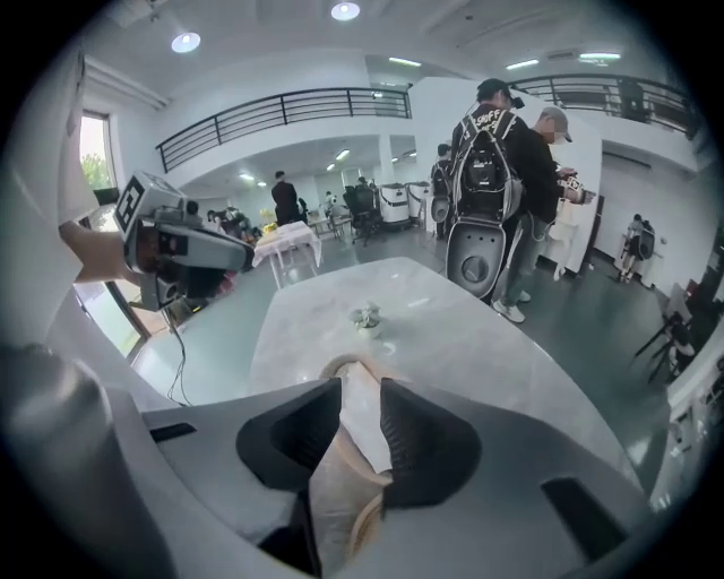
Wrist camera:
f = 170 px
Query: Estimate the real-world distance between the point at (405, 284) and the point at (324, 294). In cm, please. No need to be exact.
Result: 30cm
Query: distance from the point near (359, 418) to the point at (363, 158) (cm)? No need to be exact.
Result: 589cm
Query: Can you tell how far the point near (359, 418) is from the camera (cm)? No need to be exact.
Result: 22cm
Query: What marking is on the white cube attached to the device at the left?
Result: A black-and-white square marker
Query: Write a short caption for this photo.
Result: A fisheye view from a gripper over a pale table in a busy indoor hall, with people wearing backpack-like gear nearby.
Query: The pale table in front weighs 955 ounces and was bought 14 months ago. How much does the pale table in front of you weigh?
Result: 955 ounces
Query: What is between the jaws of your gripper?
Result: There is something white and tan with curved edges between the jaws, but it's not clear what it is.
